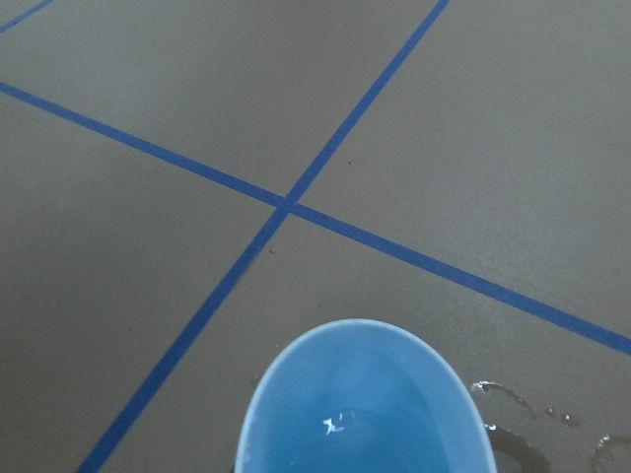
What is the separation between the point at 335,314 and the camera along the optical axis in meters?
0.27

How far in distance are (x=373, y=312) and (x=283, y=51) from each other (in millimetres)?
276

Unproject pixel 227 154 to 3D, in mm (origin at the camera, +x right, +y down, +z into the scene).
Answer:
(-67, -61, 347)

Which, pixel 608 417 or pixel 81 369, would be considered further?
pixel 81 369

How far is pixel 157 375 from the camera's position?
0.813 ft

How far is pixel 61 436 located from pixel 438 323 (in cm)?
20.8

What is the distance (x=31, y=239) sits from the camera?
1.001 ft

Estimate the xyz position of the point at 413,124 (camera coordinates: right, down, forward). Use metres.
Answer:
(0.077, -0.087, 0.359)

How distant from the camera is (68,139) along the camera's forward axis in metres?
0.36

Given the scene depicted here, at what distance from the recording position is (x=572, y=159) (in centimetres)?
33.1

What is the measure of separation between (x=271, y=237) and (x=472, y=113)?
0.20m

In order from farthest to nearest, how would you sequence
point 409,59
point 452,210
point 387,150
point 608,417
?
point 409,59 > point 387,150 > point 452,210 > point 608,417

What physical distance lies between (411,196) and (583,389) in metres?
0.15

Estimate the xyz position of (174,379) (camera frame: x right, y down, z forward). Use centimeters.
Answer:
(-7.7, 7.9, 24.6)

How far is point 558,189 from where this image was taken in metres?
0.32

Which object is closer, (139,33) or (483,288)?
(483,288)

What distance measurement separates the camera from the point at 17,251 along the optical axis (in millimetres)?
299

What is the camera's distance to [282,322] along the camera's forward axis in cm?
26.4

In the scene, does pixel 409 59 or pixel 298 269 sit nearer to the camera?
pixel 298 269

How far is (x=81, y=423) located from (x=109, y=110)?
254mm

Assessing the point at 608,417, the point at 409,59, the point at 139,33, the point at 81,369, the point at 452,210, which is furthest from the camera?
the point at 139,33

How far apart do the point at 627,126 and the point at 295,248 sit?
276 millimetres

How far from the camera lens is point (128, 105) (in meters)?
0.38
